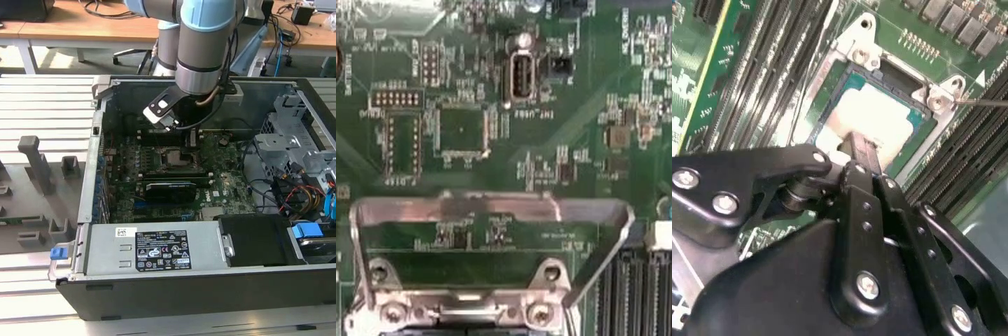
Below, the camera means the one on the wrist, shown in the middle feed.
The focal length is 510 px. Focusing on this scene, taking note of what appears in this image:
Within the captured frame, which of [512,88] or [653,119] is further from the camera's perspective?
[653,119]

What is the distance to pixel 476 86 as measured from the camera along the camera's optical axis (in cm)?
16.5

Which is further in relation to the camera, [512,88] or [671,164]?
[671,164]

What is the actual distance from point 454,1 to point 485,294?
0.094m

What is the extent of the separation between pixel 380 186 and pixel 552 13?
79mm

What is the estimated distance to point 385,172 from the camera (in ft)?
0.526

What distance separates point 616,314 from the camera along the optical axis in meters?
0.171

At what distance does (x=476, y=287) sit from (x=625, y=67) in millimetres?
87

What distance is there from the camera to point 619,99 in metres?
0.173

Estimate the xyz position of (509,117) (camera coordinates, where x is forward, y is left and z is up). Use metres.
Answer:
(0.167, -0.002, 0.016)

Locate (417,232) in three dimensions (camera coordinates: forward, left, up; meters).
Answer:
(0.162, 0.028, -0.021)

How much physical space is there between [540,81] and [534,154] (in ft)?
0.078

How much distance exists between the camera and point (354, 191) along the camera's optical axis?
15.9 centimetres

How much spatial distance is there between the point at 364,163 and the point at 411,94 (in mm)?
27

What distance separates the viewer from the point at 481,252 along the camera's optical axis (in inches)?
6.53

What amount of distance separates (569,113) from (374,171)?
66mm

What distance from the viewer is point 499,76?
0.546 feet

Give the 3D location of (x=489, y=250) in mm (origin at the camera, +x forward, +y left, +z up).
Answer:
(166, 5, -27)

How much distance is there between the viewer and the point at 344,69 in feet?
0.518

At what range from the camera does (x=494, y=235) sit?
16.6cm
